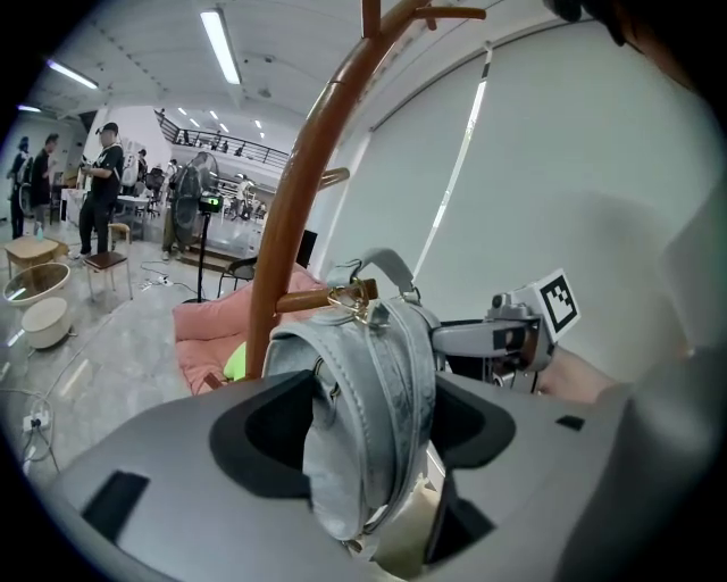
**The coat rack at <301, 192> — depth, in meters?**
Its depth is about 0.12 meters.

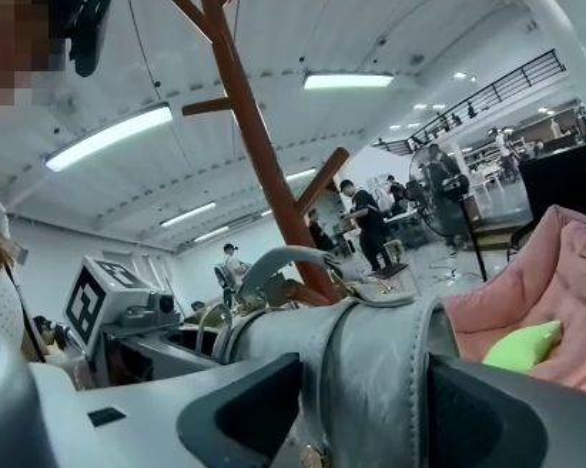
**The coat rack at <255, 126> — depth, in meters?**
Its depth is about 0.26 meters.

